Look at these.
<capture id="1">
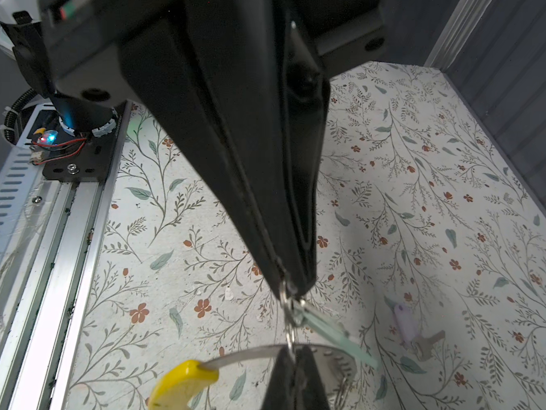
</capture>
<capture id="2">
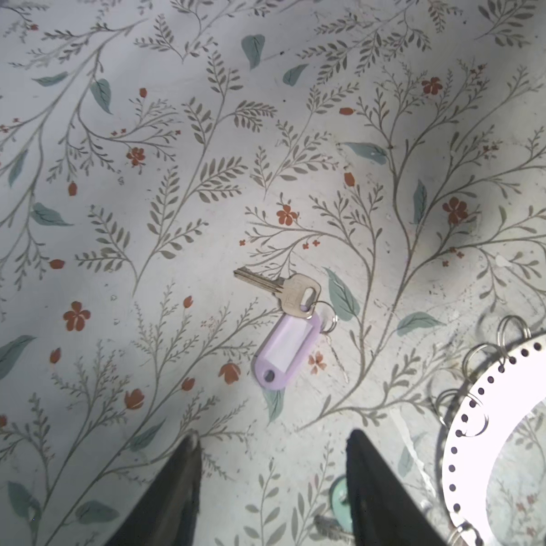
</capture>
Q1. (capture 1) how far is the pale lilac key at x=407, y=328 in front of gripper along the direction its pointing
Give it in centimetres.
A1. 17.1 centimetres ahead.

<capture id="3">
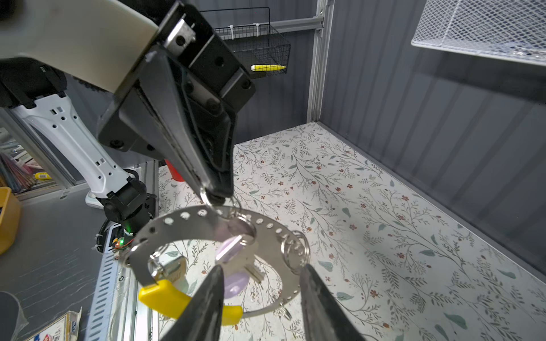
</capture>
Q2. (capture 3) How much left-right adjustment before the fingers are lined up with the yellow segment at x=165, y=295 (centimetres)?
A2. For the yellow segment at x=165, y=295: 5.3 centimetres to the left.

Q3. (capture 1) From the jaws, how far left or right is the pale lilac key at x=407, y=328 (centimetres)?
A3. 13.7 centimetres to the right, roughly.

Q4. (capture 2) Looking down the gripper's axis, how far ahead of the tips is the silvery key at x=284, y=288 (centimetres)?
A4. 9.9 centimetres from the fingertips.

